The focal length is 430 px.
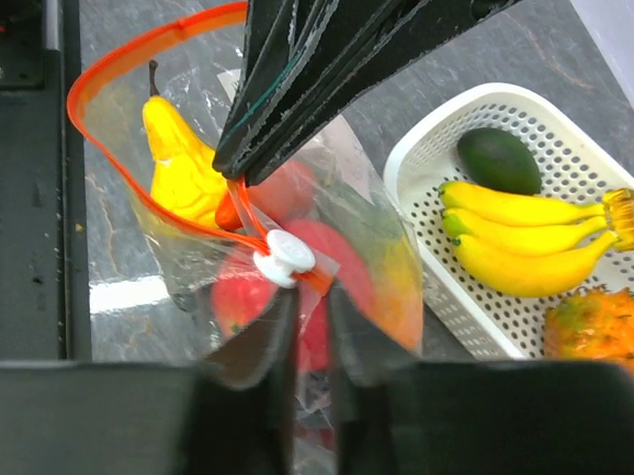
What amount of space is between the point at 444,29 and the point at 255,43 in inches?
2.16

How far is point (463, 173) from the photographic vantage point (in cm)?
46.9

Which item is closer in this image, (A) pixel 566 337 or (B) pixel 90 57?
(A) pixel 566 337

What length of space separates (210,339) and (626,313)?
0.333 meters

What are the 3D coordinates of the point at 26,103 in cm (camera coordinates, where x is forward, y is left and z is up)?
(38.5, 26.4, 12.2)

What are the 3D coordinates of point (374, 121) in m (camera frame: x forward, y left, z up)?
(0.475, -0.064, 0.130)

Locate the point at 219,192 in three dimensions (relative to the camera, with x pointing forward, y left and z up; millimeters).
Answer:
(240, 54, 25)

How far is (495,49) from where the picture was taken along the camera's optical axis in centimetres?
57.5

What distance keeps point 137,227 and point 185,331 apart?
10.0 centimetres

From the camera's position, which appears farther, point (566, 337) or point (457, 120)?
point (457, 120)

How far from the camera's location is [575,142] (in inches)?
16.56

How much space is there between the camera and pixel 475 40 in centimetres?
57.3

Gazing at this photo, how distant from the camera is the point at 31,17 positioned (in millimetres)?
409

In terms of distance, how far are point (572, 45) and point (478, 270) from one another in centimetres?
47.1

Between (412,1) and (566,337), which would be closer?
(412,1)

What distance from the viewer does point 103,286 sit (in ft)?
1.123

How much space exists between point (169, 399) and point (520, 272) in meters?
0.397

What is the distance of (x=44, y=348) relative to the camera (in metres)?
0.315

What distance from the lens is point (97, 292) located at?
340mm

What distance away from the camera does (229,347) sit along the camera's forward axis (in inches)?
3.54

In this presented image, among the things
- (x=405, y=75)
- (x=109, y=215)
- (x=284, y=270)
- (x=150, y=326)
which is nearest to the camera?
(x=284, y=270)

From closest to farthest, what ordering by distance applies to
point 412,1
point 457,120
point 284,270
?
point 412,1, point 284,270, point 457,120
